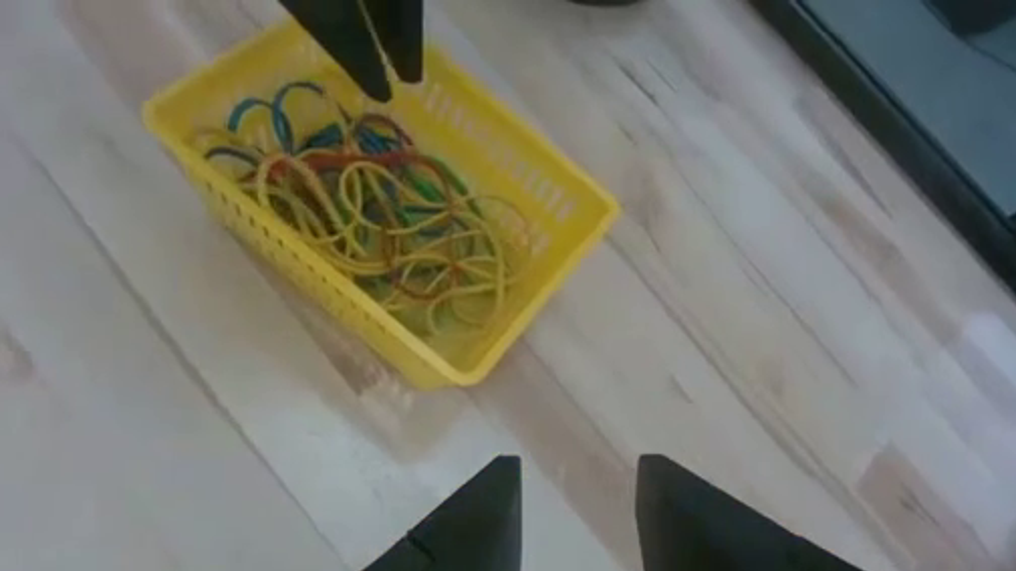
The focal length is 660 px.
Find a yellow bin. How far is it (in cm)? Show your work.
Pixel: (450, 113)
Edge pixels: (286, 275), (458, 69)
Size in pixels = √((458 − 286)² + (275 − 69)²) = 268 px
Physical size ≈ 11.4 cm
Distance = focal length × physical size / size in pixels = 660 × 11.4 / 268 = 28.1 cm
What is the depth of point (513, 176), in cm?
29.7
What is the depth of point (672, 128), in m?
0.395
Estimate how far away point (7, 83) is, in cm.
27.5
